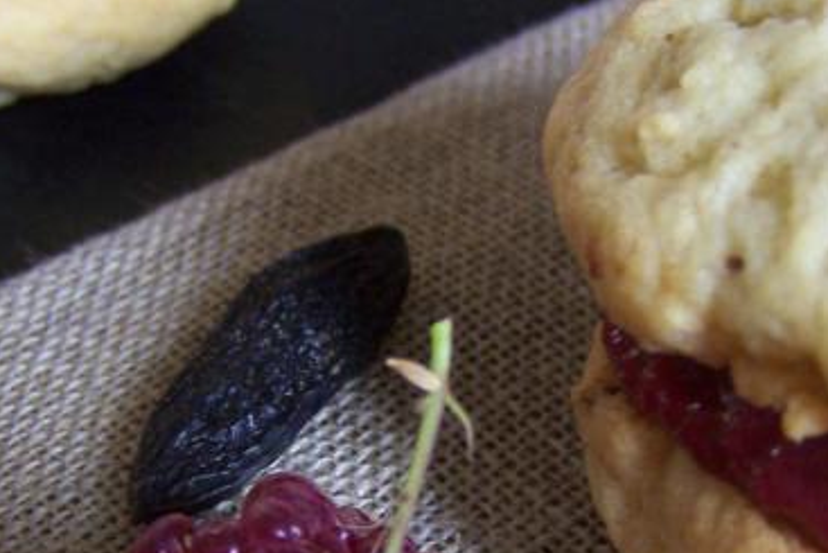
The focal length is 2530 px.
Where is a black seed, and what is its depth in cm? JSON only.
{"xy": [269, 369], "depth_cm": 13.7}
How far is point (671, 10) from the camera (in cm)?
12.5
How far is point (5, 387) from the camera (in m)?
0.143
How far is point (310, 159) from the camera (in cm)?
16.0
